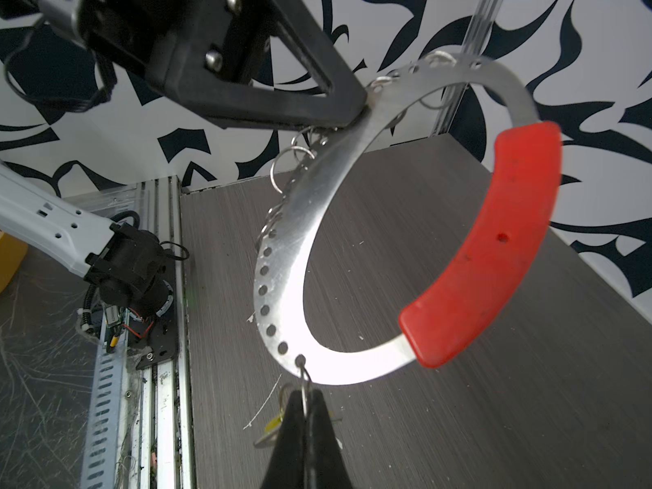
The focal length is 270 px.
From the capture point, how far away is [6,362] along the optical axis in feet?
1.210

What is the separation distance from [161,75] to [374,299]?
423mm

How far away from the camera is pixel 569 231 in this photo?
590 millimetres

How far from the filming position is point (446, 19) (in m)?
0.624

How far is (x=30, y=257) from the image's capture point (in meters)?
0.471

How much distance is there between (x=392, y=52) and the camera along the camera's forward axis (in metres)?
0.628

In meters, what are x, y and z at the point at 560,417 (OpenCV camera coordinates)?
(0.310, 0.216, 0.390)

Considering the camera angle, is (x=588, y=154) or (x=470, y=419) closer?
(x=470, y=419)

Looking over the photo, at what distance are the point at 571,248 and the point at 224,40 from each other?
0.686 m

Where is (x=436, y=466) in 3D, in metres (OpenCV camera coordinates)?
(0.134, 0.255, 0.346)

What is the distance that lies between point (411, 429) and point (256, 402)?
210mm

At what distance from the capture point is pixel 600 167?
52.5 cm

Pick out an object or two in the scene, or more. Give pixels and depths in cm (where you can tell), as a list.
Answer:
- small silver split ring (304, 379)
- curved red sleeve (486, 271)
- yellow key (274, 423): 7.5 cm

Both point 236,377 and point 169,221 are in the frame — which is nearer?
point 236,377

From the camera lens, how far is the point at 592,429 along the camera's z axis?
385 mm

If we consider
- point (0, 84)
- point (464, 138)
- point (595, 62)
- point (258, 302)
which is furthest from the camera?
point (464, 138)

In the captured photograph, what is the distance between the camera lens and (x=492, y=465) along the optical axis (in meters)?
0.352

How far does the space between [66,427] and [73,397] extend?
0.035 metres
